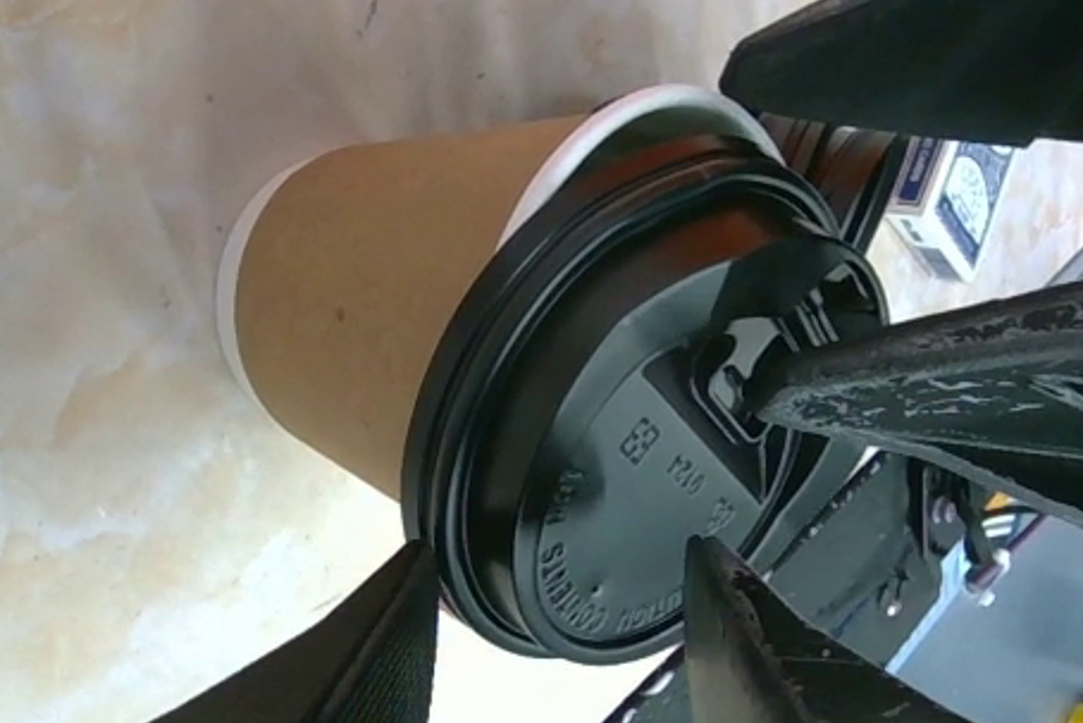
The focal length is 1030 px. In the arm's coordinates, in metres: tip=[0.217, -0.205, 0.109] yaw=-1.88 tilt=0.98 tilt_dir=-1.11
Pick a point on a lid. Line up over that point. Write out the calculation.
Lid: pixel (590, 454)
Going straight down, the gripper lands at: (560, 563)
Offset right in the picture ≈ 0.001 m
Offset up in the picture ≈ 0.018 m
Picture right, in the arm's axes = (cos(yaw), sin(yaw)) = (cos(-1.88), sin(-1.88)) = (-0.304, -0.953)
Picture up, in the arm's axes = (-sin(yaw), cos(yaw)) = (0.953, -0.304)
Move = offset right × picture right + offset up × picture up = 0.001 × (-0.304, -0.953) + 0.018 × (0.953, -0.304) = (0.017, -0.006) m
Goal = tip + move = (0.217, -0.205) + (0.017, -0.006) = (0.234, -0.211) m
Distance to move = √(0.017² + (-0.006)²) = 0.018 m
Lined up already (within 0.02 m)? 0.018 < 0.02, so yes
